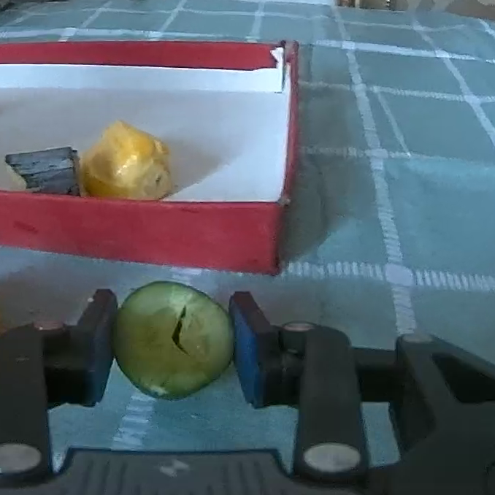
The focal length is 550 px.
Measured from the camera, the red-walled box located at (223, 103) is 35 centimetres away.
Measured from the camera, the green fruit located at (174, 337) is 12 centimetres away.
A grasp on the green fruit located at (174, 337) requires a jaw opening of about 3 centimetres.
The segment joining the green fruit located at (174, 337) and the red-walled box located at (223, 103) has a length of 25 centimetres.
